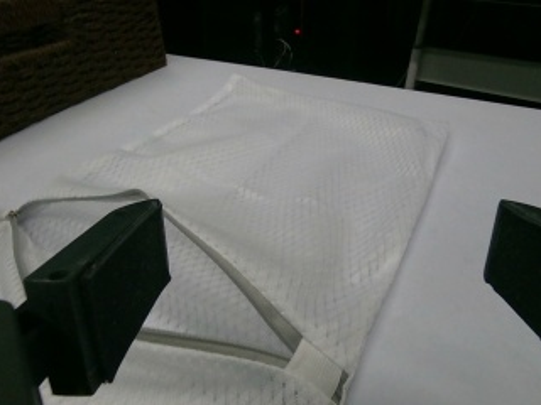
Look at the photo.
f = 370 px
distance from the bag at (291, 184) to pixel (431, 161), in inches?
Estimated: 5 inches.
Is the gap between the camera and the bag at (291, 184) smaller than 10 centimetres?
Nope
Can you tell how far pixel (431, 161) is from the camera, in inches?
It's 13 inches away.
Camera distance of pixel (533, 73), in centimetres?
Estimated at 129 centimetres.
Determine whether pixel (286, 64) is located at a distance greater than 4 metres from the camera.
Nope
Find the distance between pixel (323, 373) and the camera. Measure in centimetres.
Maybe 18 centimetres.
